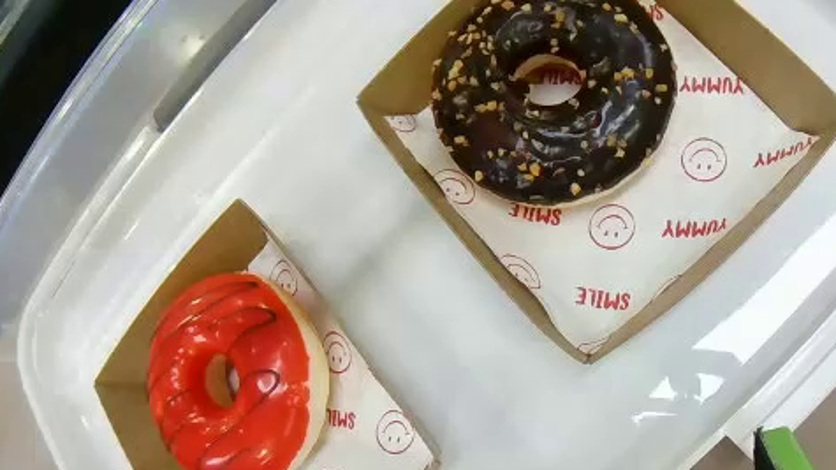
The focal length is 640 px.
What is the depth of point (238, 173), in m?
0.27
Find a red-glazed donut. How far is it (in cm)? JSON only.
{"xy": [243, 446], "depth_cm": 22.5}
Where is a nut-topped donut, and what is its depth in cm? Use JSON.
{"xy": [534, 152], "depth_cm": 23.0}
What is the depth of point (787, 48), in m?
0.22
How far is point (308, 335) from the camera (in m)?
0.24
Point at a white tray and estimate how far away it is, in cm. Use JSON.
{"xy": [557, 446], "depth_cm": 22.6}
